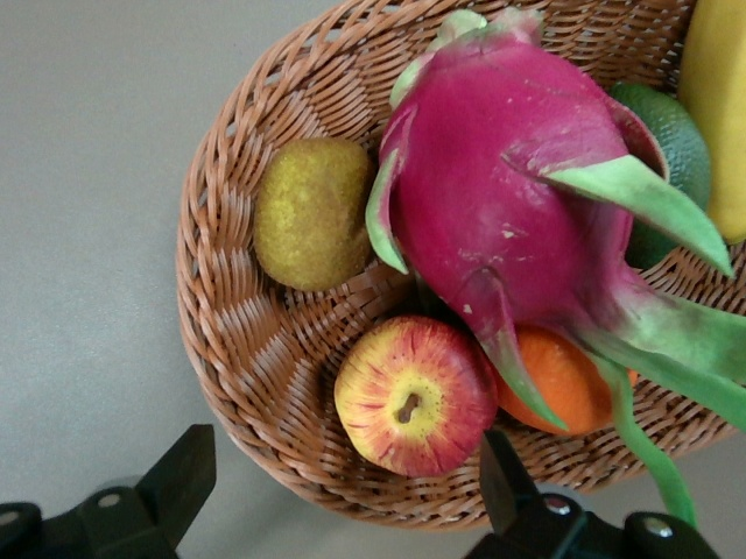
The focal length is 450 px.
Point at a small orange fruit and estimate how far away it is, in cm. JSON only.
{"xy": [561, 379], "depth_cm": 18.9}
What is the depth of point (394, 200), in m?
0.175
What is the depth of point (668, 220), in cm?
12.7
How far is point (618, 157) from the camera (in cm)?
15.1
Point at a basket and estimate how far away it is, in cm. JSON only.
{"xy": [258, 349], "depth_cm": 20.6}
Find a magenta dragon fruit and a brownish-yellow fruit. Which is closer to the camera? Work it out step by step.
Magenta dragon fruit: pixel (502, 188), depth ≈ 14.9 cm
Brownish-yellow fruit: pixel (314, 211), depth ≈ 18.0 cm
Depths: 14.9 < 18.0
Closer: magenta dragon fruit
